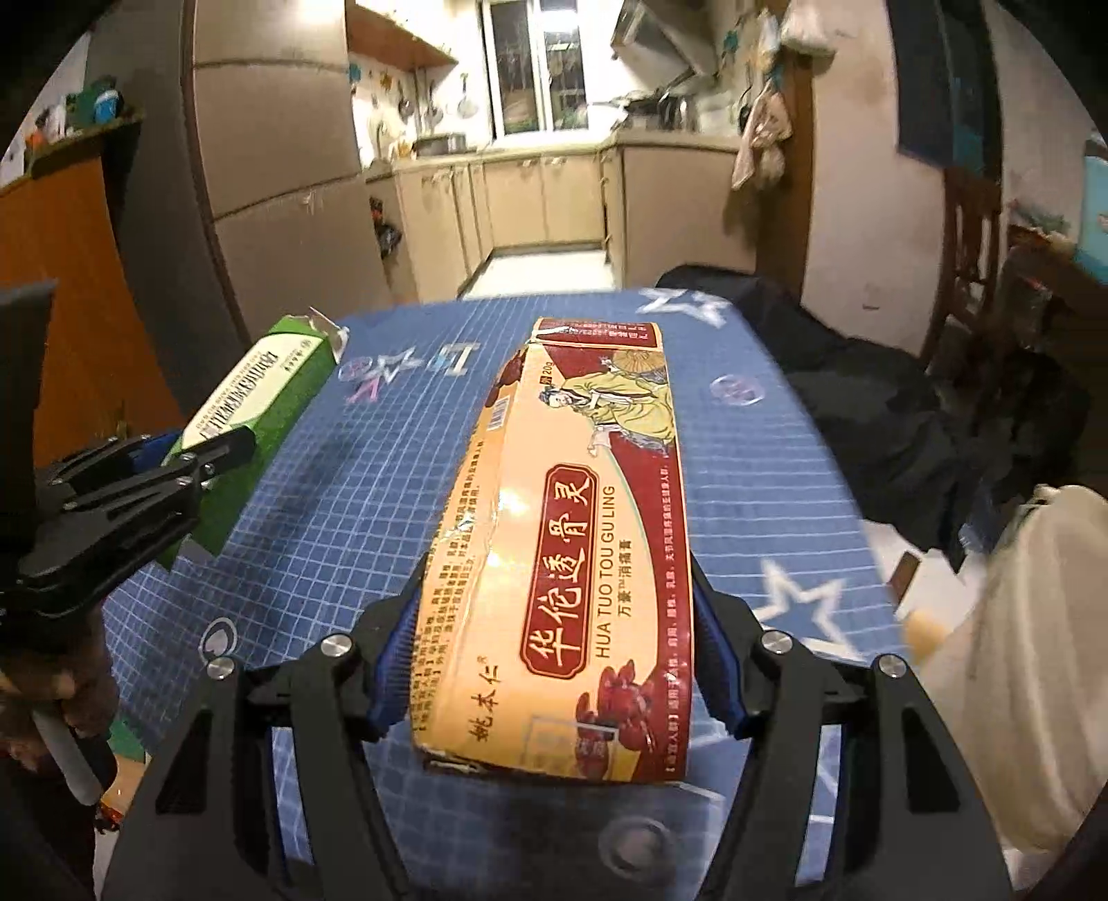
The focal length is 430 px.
- farther target (the tan-and-red carton at (552, 661), the blue cloth at (340, 518)): blue cloth
- 3D dist the tan-and-red carton at (552, 661) to the blue cloth at (340, 518) (mm): 225
- width across the tan-and-red carton at (552, 661) (mm): 63
